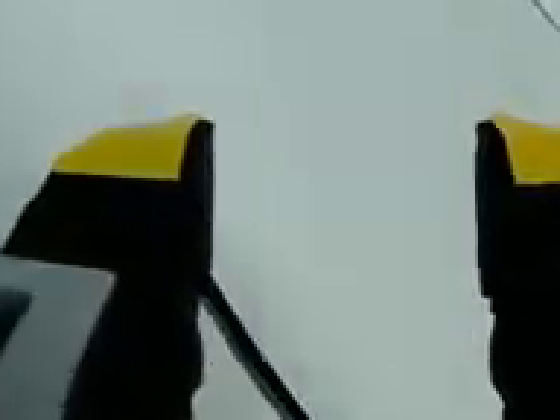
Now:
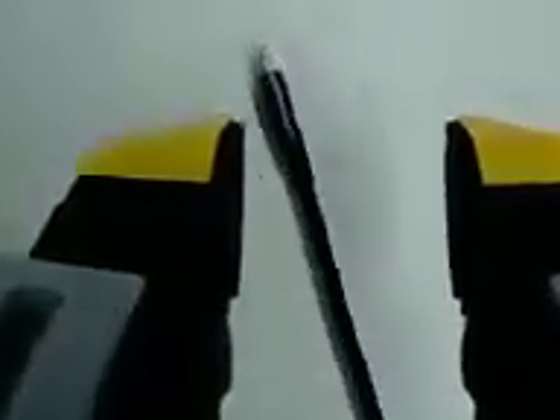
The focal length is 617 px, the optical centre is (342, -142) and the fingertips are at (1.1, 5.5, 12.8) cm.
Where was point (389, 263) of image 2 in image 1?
[267, 324]
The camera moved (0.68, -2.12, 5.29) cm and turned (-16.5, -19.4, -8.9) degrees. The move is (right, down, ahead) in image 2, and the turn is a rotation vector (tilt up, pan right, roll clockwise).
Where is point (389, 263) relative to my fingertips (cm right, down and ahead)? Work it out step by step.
Match in image 1: (267, 324)
Lens distortion: too large to triangulate
Depth ≈ 14.1 cm
Right of the camera ≈ 1.3 cm
Down from the camera ≈ 11.0 cm
From the fingertips = (right, down, depth) - fingertips = (1.3, 11.0, 14.1) - (1.1, 5.5, 12.8) = (0.2, 5.5, 1.3) cm
Between the fingers? no
